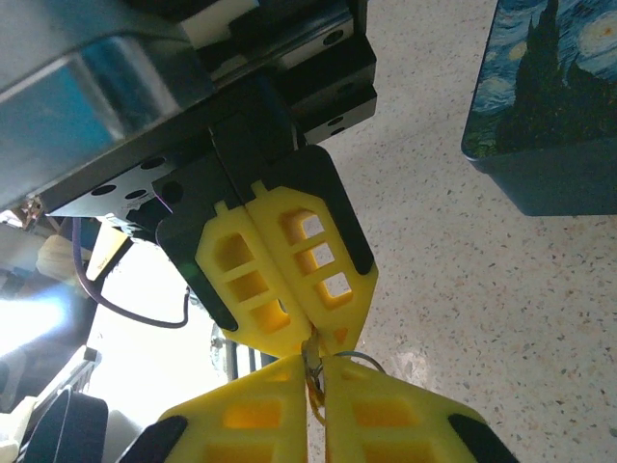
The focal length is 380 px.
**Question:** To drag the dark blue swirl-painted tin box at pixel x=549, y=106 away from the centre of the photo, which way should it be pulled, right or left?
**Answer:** right

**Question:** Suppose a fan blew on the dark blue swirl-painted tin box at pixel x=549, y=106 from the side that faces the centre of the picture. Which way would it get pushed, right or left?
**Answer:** right

